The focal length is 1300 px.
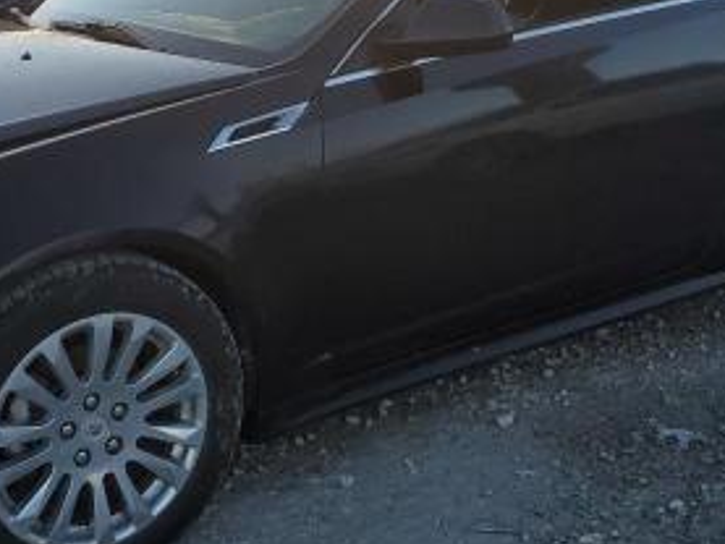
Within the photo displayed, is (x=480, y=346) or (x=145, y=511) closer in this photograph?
(x=145, y=511)

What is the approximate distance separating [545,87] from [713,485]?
1122 millimetres

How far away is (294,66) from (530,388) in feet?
4.47

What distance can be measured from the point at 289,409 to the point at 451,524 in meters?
0.48

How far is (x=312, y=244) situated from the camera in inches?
124

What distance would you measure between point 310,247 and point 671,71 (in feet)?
4.36

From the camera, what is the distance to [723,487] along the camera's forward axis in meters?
3.44

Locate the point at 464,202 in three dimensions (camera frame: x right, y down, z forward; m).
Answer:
(0.26, -0.18, 3.40)

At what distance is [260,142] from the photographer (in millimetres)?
3043

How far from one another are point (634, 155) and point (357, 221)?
984 mm

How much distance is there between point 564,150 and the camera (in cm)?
358

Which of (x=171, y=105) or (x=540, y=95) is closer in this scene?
(x=171, y=105)

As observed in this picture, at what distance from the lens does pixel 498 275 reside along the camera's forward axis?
3541 mm

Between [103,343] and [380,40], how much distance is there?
1054 mm

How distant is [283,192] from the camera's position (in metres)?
3.07

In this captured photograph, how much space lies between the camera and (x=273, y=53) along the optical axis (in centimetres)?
321

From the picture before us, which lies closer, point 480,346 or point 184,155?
point 184,155

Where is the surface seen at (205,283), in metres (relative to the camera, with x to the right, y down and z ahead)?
(-0.37, 0.03, 3.04)

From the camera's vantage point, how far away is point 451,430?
3.72 meters

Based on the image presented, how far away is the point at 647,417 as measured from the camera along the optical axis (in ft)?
12.5

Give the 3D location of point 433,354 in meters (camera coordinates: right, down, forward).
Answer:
(0.19, 0.22, 3.51)
